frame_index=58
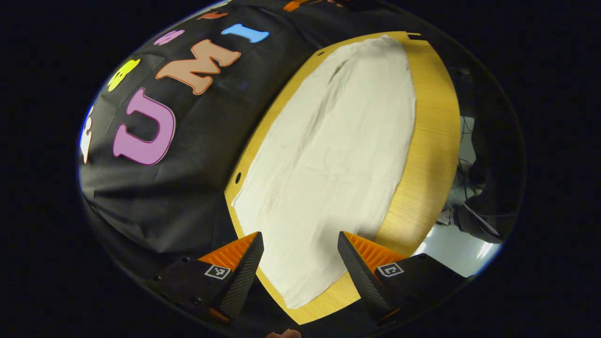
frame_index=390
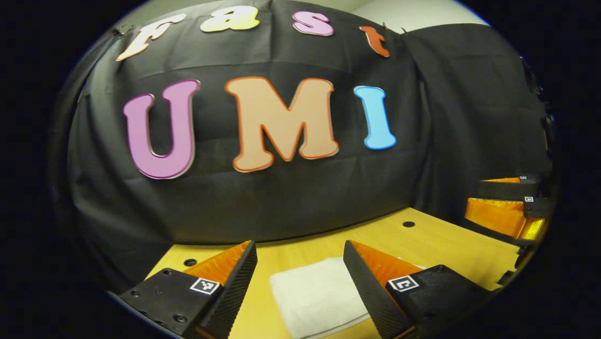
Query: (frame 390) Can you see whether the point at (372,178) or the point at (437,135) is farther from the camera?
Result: The point at (437,135), I'd say.
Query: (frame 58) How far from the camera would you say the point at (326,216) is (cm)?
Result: 20.5 cm or so.
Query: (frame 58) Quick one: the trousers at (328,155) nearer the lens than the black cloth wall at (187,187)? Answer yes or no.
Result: Yes.
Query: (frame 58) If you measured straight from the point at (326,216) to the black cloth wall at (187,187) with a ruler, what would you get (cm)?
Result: My estimate is 57.0 cm.
